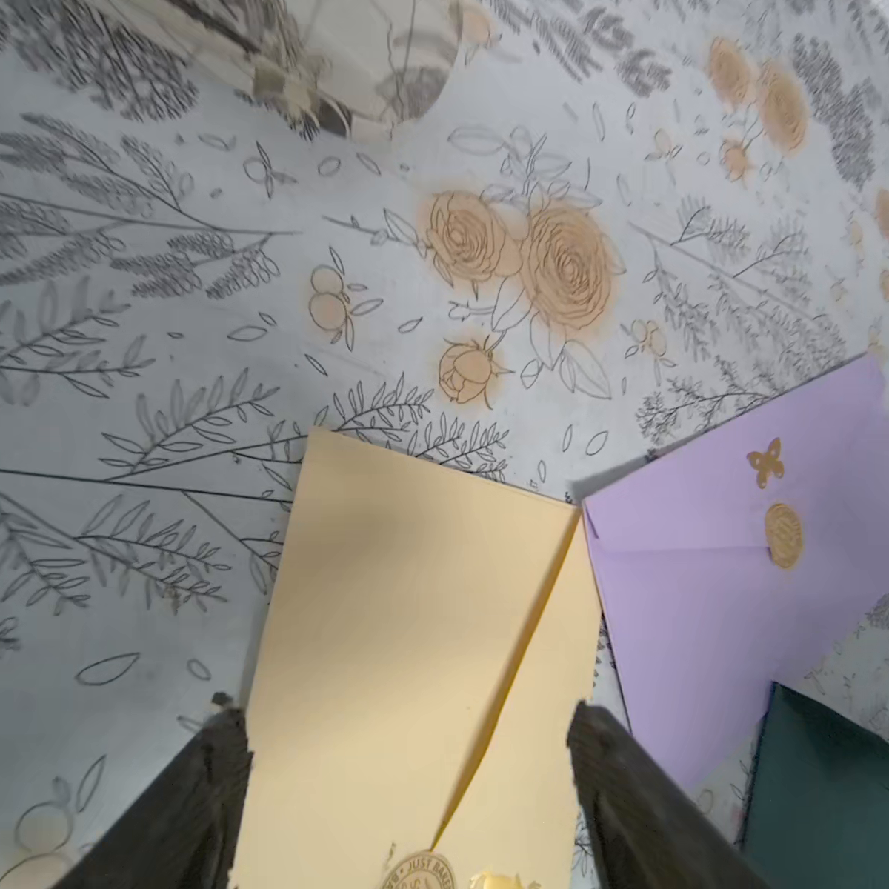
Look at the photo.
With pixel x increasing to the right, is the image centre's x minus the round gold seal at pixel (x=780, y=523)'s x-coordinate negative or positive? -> negative
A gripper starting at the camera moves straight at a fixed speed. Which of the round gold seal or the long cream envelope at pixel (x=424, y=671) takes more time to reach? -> the round gold seal
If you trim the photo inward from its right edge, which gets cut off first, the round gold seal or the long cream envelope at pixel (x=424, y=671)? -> the round gold seal
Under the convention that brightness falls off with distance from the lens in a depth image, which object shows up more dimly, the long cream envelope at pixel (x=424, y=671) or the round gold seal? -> the round gold seal
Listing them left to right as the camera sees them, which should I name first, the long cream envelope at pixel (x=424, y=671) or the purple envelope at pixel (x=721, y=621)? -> the long cream envelope
